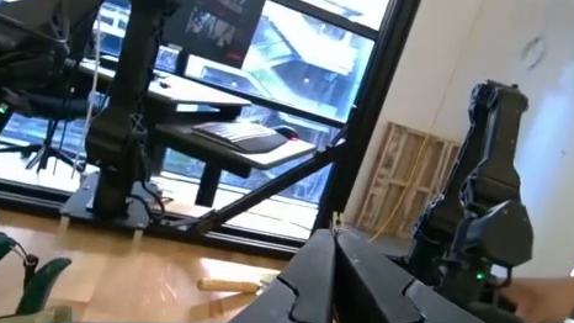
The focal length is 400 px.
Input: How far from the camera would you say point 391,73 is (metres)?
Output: Looks like 0.661 m.
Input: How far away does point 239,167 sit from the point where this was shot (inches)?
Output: I'd say 43.3 in.
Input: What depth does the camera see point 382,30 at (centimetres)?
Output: The camera is 65.7 cm from point 382,30.
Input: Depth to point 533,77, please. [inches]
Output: 120.5 in from the camera.
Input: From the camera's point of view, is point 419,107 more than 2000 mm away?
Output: yes
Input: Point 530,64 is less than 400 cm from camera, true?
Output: yes
